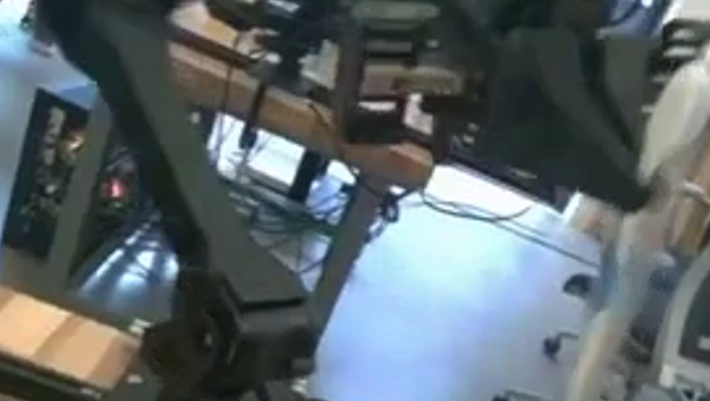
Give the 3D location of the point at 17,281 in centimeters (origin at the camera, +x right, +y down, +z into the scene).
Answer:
(-89.5, 22.2, 231.4)

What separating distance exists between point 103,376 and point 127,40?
0.254 m

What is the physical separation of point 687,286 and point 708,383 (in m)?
0.274

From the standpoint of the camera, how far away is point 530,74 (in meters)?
0.331

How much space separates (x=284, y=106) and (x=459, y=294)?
1.859 metres

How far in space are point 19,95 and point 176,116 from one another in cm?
339.9

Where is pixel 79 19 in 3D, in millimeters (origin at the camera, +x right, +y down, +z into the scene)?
(-179, -116, 591)

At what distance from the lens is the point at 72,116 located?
2.378 meters

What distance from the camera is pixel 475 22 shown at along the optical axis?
356 millimetres

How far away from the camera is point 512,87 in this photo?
0.337 metres

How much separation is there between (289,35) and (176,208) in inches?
50.77

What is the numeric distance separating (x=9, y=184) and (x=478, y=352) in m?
1.671

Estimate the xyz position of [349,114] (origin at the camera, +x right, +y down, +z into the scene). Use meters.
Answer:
(-0.001, -0.033, 0.343)

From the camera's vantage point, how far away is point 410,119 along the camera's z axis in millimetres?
352

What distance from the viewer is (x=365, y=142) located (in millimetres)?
352

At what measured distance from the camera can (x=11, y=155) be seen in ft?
10.178

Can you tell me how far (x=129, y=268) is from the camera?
92.16 inches

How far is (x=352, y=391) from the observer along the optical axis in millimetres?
2439
